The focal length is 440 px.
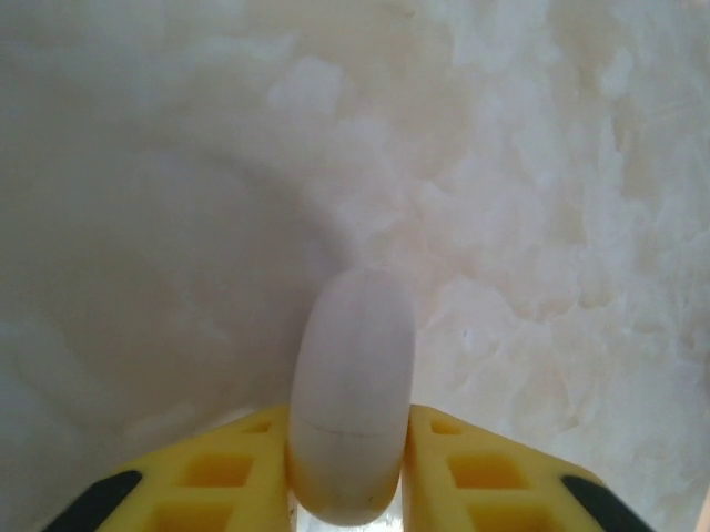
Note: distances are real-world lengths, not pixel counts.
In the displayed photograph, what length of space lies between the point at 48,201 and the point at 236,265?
0.039 meters

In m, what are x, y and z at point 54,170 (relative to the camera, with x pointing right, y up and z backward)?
(-0.058, 0.020, -0.085)

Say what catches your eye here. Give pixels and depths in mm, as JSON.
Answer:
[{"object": "white oval charging case", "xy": [352, 389], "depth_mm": 69}]

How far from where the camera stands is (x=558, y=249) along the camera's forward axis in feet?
0.507

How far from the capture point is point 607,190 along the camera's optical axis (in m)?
0.167

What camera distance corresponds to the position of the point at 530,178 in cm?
14.7

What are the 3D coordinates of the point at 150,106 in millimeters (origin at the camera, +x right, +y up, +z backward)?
(-42, 35, -93)

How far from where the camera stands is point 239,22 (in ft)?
0.332

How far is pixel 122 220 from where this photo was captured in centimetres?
9.1

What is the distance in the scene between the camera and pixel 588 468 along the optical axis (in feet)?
0.539

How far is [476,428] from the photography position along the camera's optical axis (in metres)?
0.078

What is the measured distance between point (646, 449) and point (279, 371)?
0.557 ft

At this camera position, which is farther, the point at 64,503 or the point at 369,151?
the point at 369,151

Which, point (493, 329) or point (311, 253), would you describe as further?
point (493, 329)

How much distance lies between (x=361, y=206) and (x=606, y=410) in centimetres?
13.2

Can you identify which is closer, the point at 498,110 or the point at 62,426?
the point at 62,426

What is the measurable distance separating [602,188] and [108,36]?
0.549 feet

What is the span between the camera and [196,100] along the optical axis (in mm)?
97
